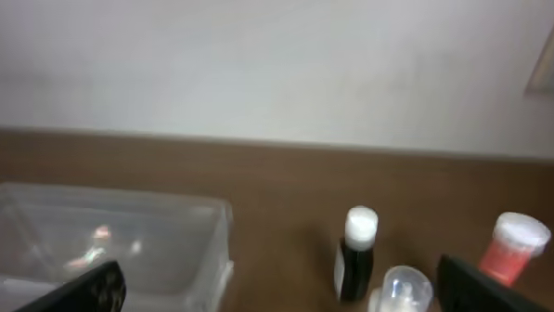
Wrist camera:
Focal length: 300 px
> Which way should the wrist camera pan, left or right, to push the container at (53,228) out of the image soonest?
right
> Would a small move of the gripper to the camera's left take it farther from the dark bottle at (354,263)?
yes
